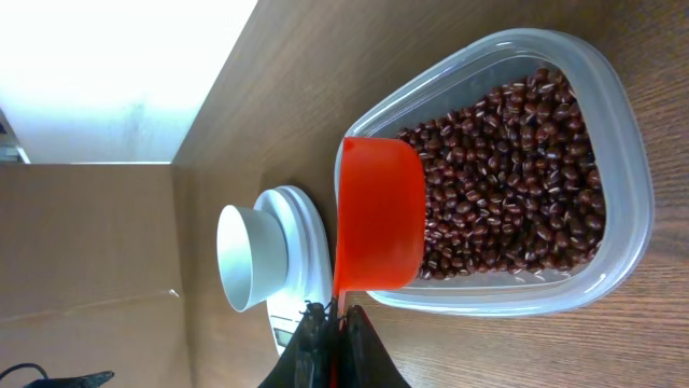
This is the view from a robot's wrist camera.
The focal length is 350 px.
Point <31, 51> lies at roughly 21.7in from the camera.
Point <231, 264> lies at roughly 17.4in from the camera.
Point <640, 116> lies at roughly 6.5in from the camera.
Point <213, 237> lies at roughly 30.4in from the camera.
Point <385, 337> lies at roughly 12.6in from the camera.
